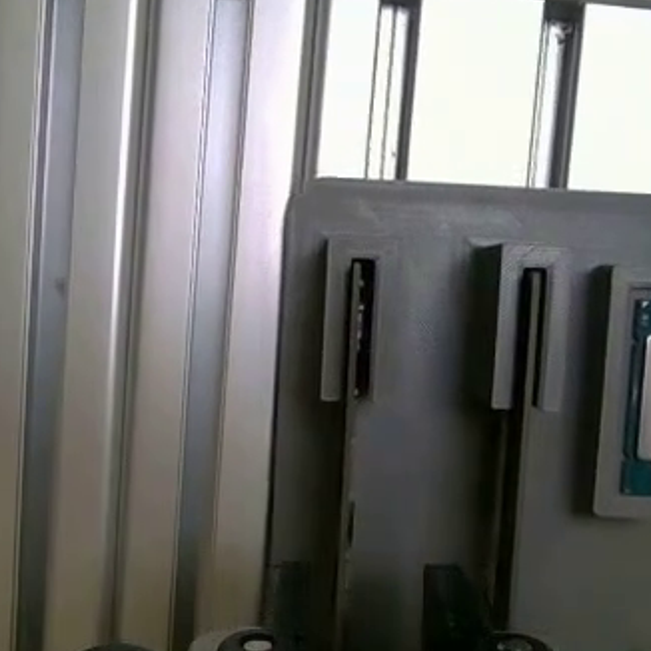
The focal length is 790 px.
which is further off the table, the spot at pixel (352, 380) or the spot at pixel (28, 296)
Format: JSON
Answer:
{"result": "spot at pixel (352, 380)"}
